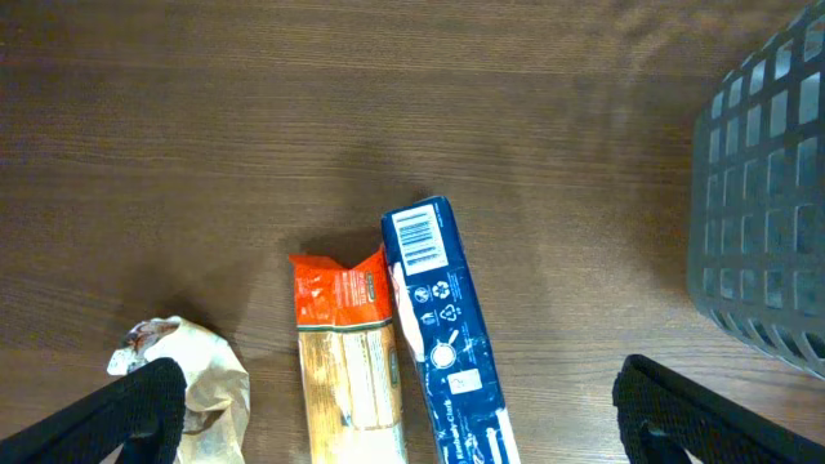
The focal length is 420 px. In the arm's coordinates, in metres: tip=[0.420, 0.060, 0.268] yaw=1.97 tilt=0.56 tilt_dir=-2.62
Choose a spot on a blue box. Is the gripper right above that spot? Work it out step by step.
Blue box: at (436, 300)
Where the gripper would land: (432, 308)
Error right in the picture: about 0.002 m
Error up in the picture: about 0.006 m
Picture right, in the arm's axes = (cos(yaw), sin(yaw)) = (cos(1.97), sin(1.97)) = (-0.389, 0.921)
Picture up, in the arm's axes = (-sin(yaw), cos(yaw)) = (-0.921, -0.389)
Move = error right * picture right + error up * picture up = 0.002 * (-0.389, 0.921) + 0.006 * (-0.921, -0.389) = (-0.006, 0.000) m
New position = tip + move = (0.420, 0.060) + (-0.006, 0.000) = (0.414, 0.060) m
Distance to move = sqrt((-0.006)^2 + 0.000^2) = 0.006 m
Lined up (within 0.02 m)? 0.006 < 0.02, so yes
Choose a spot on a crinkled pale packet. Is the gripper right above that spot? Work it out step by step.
Crinkled pale packet: at (175, 339)
Where the gripper would land: (432, 308)
Error right in the picture: about -0.202 m
Error up in the picture: about -0.030 m
Picture right, in the arm's axes = (cos(yaw), sin(yaw)) = (cos(1.97), sin(1.97)) = (-0.389, 0.921)
Picture up, in the arm's axes = (-sin(yaw), cos(yaw)) = (-0.921, -0.389)
Move = error right * picture right + error up * picture up = -0.202 * (-0.389, 0.921) + (-0.030) * (-0.921, -0.389) = (0.106, -0.174) m
New position = tip + move = (0.420, 0.060) + (0.106, -0.174) = (0.526, -0.114) m
Distance to move = sqrt(0.106^2 + (-0.174)^2) = 0.204 m
Lined up (within 0.02 m)? 0.204 >= 0.02, so no
